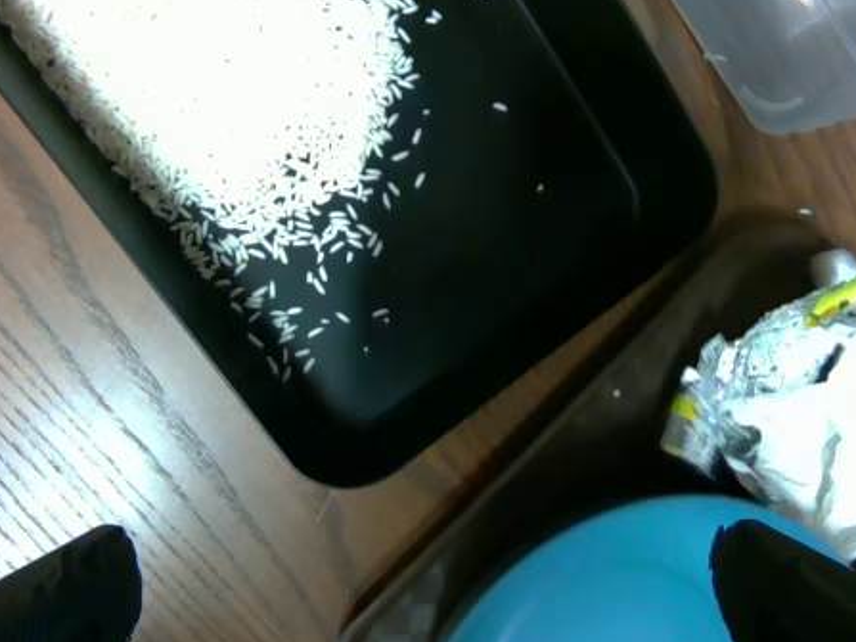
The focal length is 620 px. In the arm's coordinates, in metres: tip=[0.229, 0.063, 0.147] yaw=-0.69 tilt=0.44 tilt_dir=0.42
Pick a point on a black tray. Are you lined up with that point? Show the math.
Black tray: pixel (514, 259)
Where the gripper would land: (340, 395)
Offset right in the picture ≈ 0.070 m
Offset up in the picture ≈ 0.055 m
Picture right, in the arm's axes = (cos(yaw), sin(yaw)) = (cos(-0.69), sin(-0.69)) = (0.771, -0.637)
Picture up, in the arm's axes = (-sin(yaw), cos(yaw)) = (0.637, 0.771)
Move = offset right * picture right + offset up * picture up = 0.070 * (0.771, -0.637) + 0.055 * (0.637, 0.771) = (0.089, -0.002) m
New position = tip + move = (0.229, 0.063) + (0.089, -0.002) = (0.318, 0.061) m
Distance to move = sqrt(0.089^2 + (-0.002)^2) = 0.089 m
Lined up (within 0.02 m)? 0.089 >= 0.02, so no
